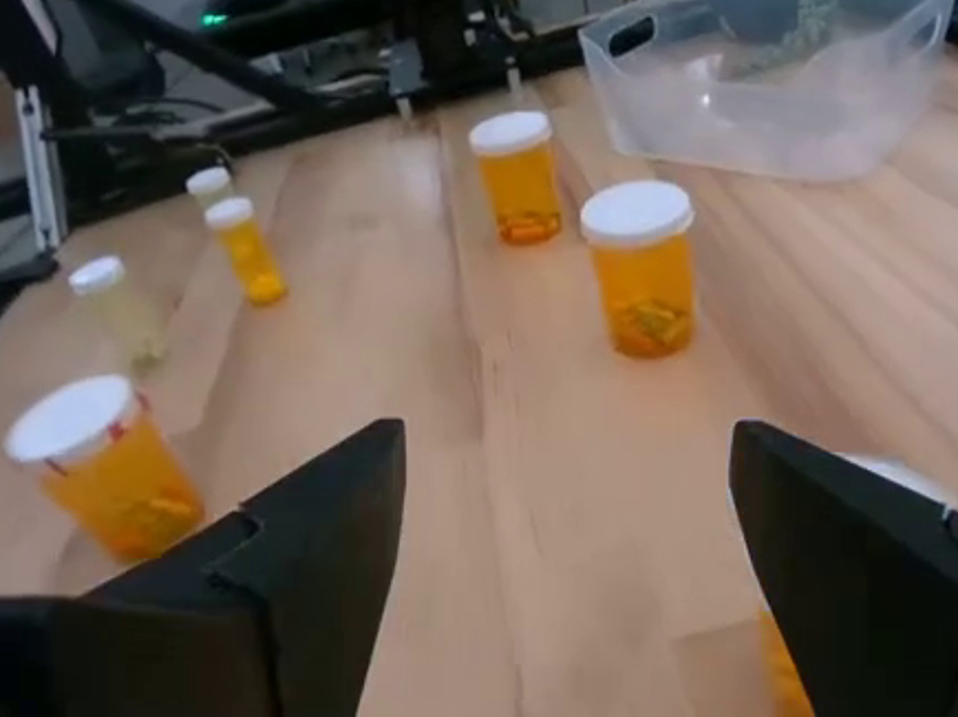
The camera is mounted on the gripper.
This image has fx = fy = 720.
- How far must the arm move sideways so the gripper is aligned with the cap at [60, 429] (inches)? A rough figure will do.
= 7 to the left
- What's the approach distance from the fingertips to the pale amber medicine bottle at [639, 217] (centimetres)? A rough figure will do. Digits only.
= 19
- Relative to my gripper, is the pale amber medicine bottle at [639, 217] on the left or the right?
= right
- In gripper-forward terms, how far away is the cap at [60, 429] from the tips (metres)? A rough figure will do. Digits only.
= 0.13
